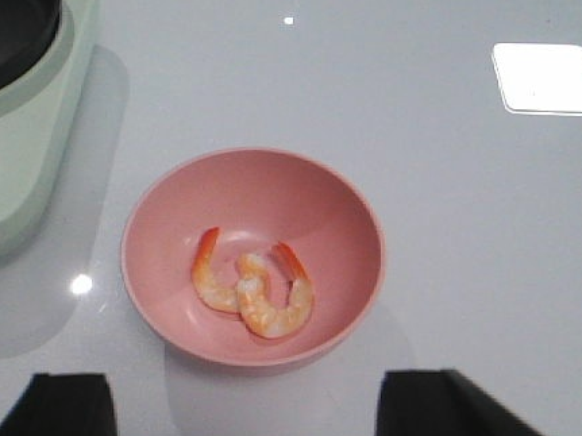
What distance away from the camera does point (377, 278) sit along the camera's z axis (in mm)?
330

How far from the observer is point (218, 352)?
356 mm

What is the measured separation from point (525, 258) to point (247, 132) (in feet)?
0.65

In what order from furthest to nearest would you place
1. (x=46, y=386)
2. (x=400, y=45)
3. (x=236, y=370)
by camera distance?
(x=400, y=45) > (x=236, y=370) > (x=46, y=386)

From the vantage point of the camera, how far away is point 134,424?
340mm

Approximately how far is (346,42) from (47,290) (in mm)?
298

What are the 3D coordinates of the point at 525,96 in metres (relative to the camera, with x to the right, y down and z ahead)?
(0.168, -0.087, 0.504)

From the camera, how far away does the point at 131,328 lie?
0.37 meters

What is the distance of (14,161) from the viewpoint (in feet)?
1.19

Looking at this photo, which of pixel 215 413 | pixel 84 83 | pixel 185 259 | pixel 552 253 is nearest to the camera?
pixel 215 413

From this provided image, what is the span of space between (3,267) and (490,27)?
1.338 ft

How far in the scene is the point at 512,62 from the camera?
52.6 cm

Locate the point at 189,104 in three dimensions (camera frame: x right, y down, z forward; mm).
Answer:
(-74, -83, 482)

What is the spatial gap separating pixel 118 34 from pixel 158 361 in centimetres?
28.3

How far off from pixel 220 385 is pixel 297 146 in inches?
7.16

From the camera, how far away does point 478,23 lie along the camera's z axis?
1.811ft

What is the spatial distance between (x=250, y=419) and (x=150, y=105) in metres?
0.24

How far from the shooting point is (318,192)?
0.38m

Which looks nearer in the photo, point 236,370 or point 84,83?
point 236,370

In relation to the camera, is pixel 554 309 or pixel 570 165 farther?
pixel 570 165

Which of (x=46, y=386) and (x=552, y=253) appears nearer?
(x=46, y=386)

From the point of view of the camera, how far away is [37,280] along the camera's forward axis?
0.39m

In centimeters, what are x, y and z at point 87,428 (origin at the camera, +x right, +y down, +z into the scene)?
(-2.8, 2.9, 8.9)
